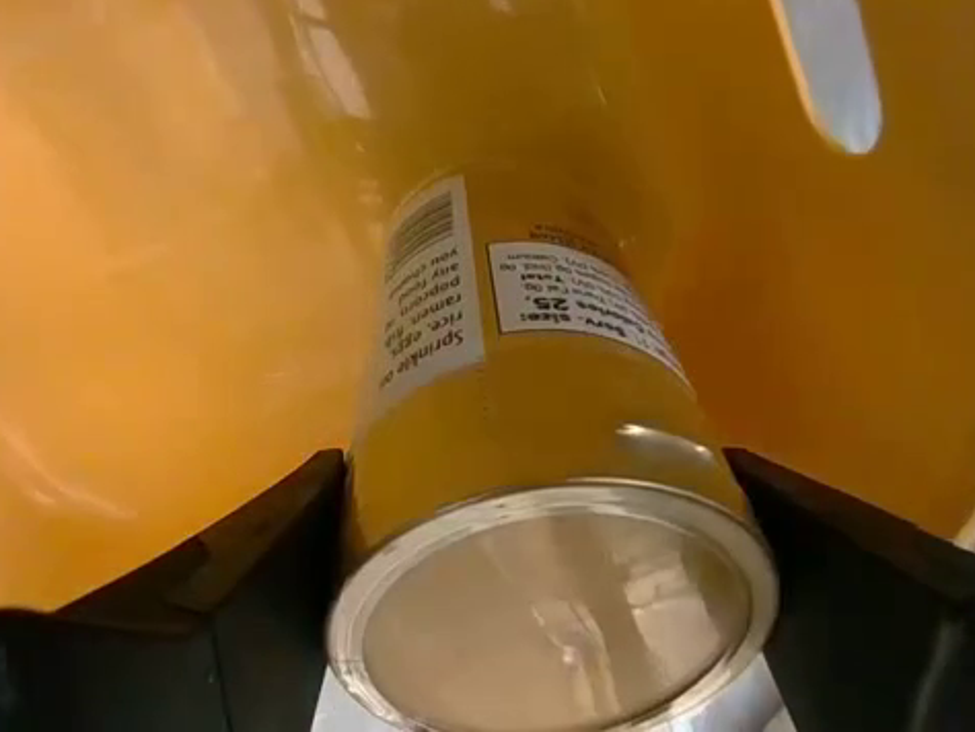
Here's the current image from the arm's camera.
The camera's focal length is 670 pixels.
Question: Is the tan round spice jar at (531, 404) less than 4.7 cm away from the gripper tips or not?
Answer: Yes.

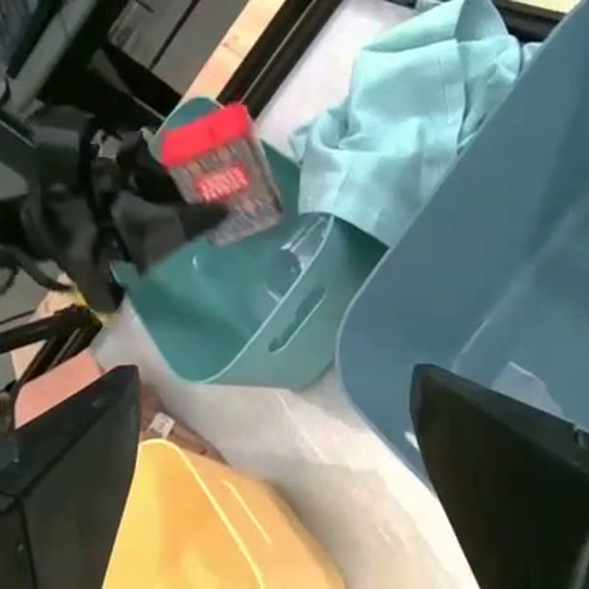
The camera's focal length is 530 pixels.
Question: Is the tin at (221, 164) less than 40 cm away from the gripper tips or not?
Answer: Yes.

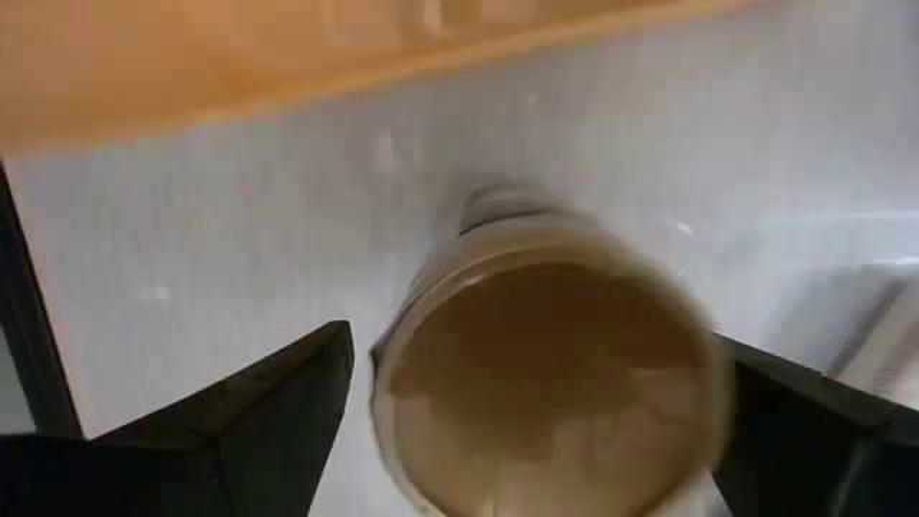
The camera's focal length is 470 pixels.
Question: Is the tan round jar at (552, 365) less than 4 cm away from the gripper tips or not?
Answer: Yes.

